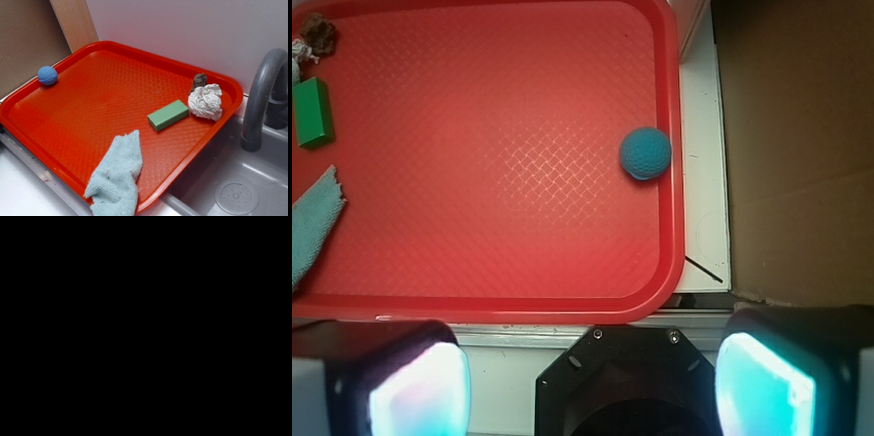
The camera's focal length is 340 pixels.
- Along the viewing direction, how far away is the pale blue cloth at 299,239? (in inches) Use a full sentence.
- The z-distance from the camera to the pale blue cloth at 299,239 is 12 in.
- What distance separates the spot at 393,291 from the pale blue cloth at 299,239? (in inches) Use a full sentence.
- Taking depth into account, the spot at 393,291 and the pale blue cloth at 299,239 are 4 in apart.
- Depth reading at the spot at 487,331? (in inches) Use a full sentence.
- Measured from the camera, the spot at 487,331 is 13 in away.
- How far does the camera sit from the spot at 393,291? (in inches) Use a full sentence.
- The distance between the lens and the spot at 393,291 is 12 in.
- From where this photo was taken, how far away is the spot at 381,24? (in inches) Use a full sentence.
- In this image, the depth of the spot at 381,24 is roughly 13 in.
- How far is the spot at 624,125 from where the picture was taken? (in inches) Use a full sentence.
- The estimated depth of the spot at 624,125 from the camera is 13 in.
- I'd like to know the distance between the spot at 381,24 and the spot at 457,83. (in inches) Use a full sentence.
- The 3D distance between the spot at 381,24 and the spot at 457,83 comes to 4 in.
